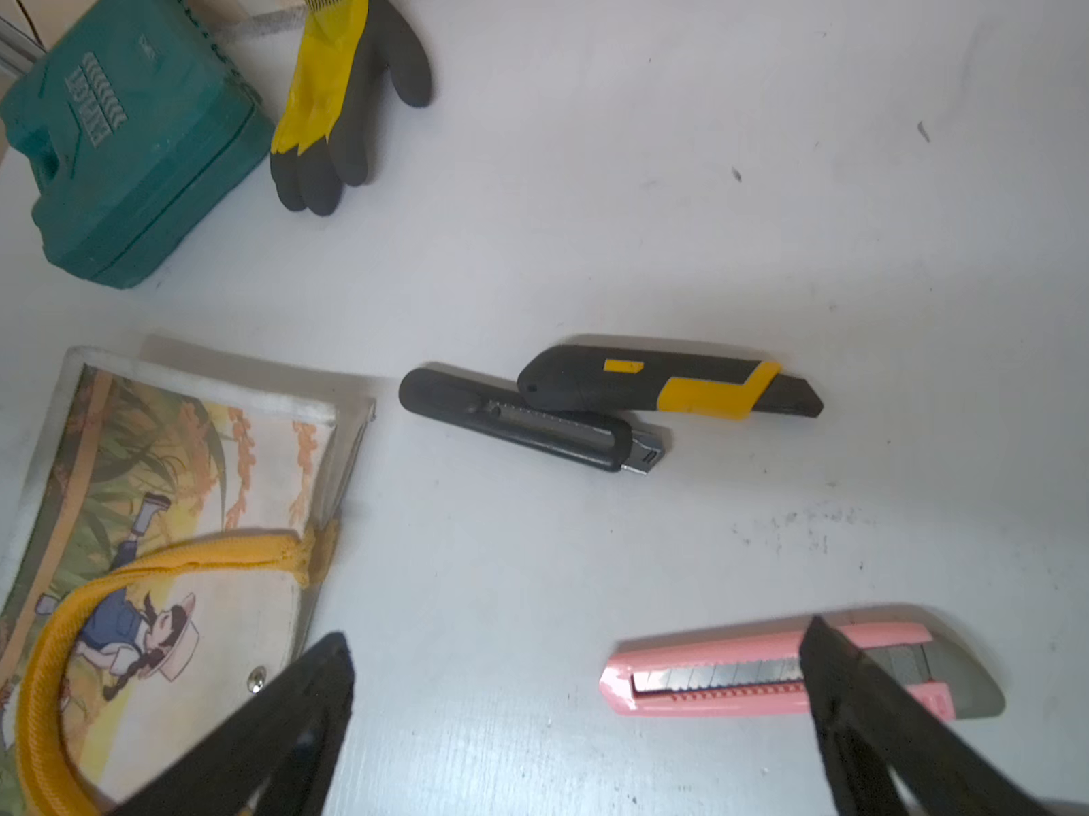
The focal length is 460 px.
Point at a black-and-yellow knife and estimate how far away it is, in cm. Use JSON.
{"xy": [574, 378], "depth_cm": 24.1}
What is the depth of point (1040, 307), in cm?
21.4
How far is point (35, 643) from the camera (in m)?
0.281
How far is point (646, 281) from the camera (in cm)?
26.8
